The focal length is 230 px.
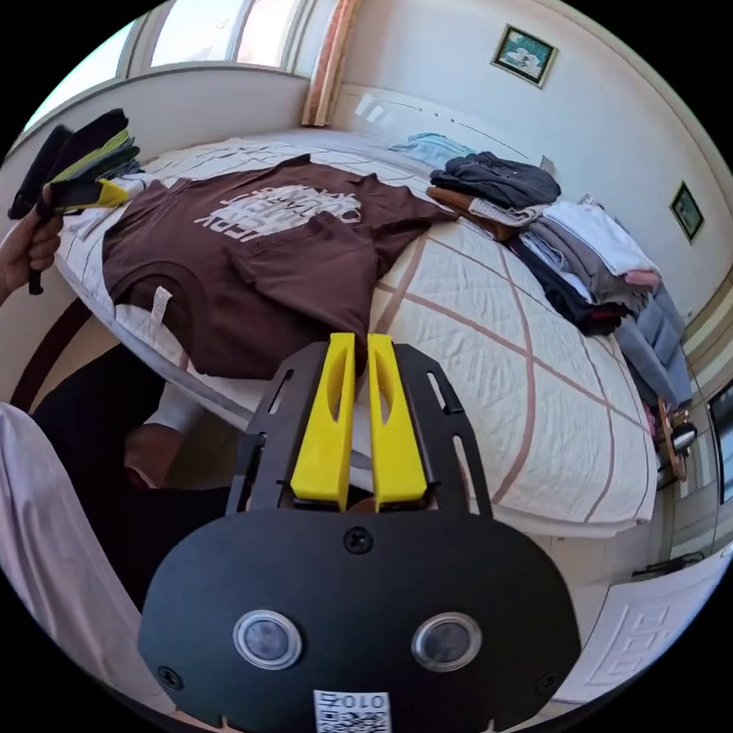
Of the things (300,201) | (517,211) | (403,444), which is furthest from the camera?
(517,211)

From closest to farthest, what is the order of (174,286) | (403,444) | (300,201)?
(403,444)
(174,286)
(300,201)

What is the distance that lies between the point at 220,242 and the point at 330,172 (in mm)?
385

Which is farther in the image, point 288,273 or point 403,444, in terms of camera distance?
point 288,273

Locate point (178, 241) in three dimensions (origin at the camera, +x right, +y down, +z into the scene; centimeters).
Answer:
(-21.9, -14.6, 19.6)

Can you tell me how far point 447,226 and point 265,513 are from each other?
489 mm

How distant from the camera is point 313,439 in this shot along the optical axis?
0.235 feet

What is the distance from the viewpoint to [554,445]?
175 millimetres

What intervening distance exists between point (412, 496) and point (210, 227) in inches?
12.95

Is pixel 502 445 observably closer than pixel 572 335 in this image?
Yes

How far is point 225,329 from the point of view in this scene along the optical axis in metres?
0.173

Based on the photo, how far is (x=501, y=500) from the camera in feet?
0.568

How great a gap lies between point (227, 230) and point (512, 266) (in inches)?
18.57

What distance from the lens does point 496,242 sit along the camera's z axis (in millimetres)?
438

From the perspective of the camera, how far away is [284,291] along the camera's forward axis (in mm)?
180

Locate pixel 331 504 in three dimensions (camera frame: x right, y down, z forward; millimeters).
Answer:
(-10, 40, 60)

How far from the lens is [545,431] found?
0.180 m

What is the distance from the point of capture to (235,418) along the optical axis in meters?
0.203

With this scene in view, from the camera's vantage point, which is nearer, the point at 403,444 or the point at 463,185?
the point at 403,444

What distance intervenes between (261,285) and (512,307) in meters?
0.297

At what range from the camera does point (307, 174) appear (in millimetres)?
390

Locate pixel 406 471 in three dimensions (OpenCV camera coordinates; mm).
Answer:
(12, 31, 65)

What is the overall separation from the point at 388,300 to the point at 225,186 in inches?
14.32
